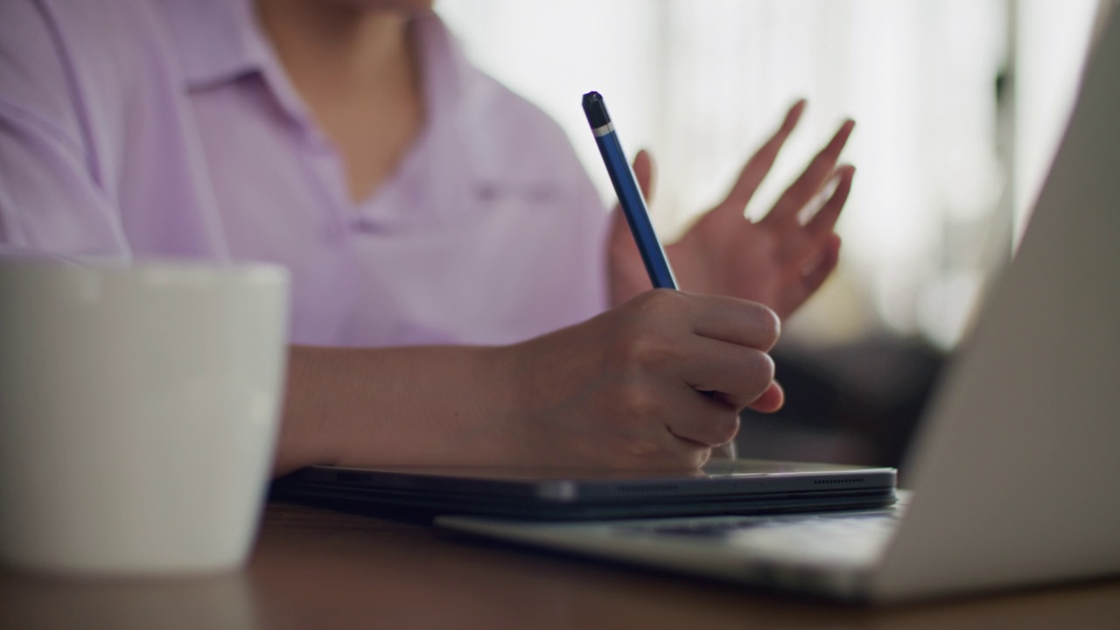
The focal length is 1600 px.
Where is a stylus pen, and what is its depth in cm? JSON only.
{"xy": [628, 191], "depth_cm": 68.5}
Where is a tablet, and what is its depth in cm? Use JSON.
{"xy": [595, 491], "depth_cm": 48.4}
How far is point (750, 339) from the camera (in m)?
0.617
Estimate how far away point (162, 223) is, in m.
0.864
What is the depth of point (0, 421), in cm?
44.8
